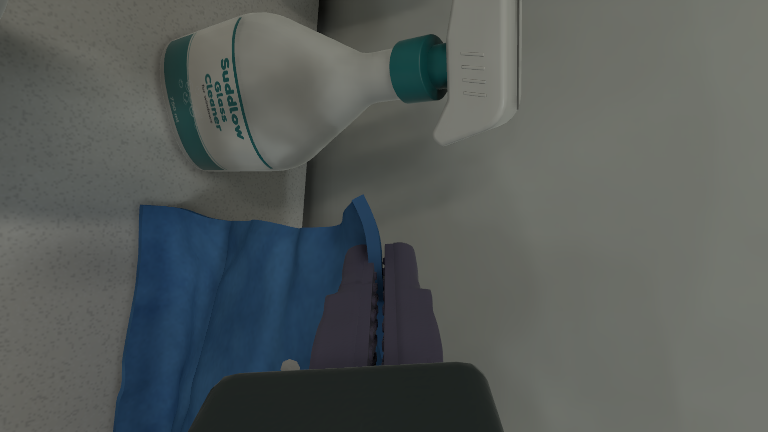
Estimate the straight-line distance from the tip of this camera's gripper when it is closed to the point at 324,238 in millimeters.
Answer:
43

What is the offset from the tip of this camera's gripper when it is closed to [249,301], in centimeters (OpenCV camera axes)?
(-7.6, 3.0, 7.6)

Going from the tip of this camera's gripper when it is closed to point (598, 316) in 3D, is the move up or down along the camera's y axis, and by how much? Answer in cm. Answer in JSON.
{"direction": "down", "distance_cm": 5.1}

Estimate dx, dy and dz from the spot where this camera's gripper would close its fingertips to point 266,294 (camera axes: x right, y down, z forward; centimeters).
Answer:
(-6.3, 2.4, 6.4)

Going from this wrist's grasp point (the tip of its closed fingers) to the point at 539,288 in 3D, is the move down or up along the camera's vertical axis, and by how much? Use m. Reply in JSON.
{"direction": "down", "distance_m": 0.036}

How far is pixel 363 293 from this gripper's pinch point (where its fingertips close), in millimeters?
39

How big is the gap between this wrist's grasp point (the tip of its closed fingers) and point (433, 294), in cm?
21.7

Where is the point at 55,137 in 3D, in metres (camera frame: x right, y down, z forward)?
(-0.214, -0.051, 0.279)

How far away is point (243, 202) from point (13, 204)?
0.543ft

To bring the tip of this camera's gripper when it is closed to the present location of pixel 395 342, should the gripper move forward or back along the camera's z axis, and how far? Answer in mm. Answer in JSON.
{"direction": "back", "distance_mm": 62}

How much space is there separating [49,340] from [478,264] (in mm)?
309

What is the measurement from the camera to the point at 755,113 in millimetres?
254

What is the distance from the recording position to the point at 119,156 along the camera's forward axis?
0.31m

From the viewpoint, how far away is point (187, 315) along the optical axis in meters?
0.34

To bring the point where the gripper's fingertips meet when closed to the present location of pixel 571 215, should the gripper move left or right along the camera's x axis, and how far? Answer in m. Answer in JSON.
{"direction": "right", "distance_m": 0.137}

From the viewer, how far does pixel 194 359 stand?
1.035ft

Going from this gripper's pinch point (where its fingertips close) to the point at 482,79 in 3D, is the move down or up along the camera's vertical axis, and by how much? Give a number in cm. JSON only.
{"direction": "up", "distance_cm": 8.2}

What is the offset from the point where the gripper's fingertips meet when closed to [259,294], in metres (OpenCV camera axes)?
(-0.068, 0.025, 0.070)

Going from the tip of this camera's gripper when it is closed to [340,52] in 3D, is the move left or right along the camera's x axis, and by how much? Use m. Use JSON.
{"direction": "left", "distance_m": 0.024}

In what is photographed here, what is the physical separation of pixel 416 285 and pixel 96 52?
0.972 ft
